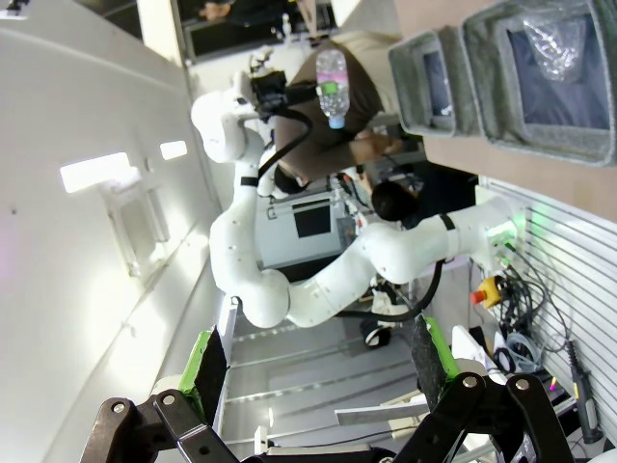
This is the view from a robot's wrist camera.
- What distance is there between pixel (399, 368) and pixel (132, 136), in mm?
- 4038 millimeters
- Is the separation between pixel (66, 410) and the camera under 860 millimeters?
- no
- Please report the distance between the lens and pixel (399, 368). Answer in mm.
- 4086 millimeters
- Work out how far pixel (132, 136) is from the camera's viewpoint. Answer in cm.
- 315.6 centimeters
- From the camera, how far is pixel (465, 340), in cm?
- 103.6 centimeters
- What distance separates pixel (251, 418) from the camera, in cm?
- 350.1 centimeters
